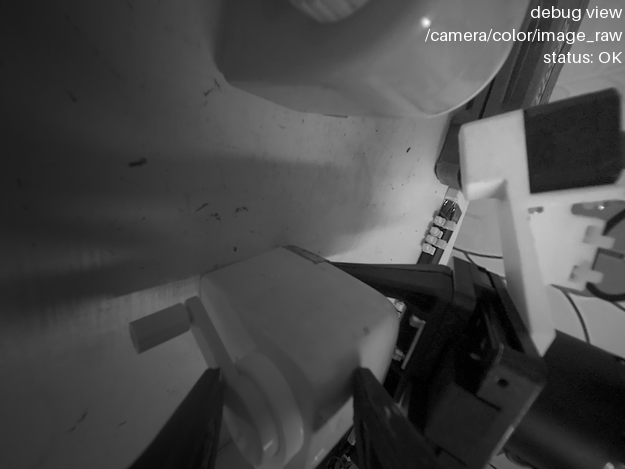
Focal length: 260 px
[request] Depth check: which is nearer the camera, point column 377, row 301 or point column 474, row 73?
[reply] Point column 474, row 73
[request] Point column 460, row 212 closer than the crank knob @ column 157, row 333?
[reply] No
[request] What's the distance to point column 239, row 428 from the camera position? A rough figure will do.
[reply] 9 cm
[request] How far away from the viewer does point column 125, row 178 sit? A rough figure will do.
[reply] 9 cm
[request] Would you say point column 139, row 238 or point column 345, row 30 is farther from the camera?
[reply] Point column 139, row 238
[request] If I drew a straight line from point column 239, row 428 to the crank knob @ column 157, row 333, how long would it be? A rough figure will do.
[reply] 5 cm
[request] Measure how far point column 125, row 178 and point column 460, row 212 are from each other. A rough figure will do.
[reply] 41 cm
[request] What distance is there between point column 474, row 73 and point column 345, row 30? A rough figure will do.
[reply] 4 cm
